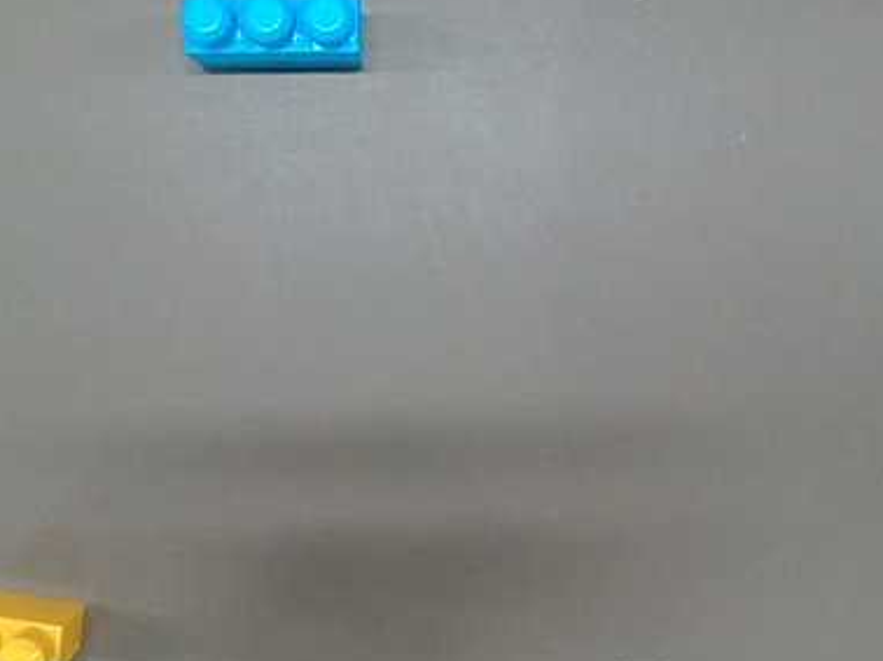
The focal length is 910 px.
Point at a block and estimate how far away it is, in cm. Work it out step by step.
Location: (265, 31)
Endpoints: (183, 29), (360, 29)
Span in pixels = 360 − 183 = 177 px
Actual span ≈ 9.2 cm
Depth = focal length × actual span ÷ span in pixels = 910 × 9.2 ÷ 177 = 47.3 cm
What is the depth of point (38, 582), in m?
0.56
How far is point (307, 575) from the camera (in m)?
0.56
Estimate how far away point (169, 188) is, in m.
0.53
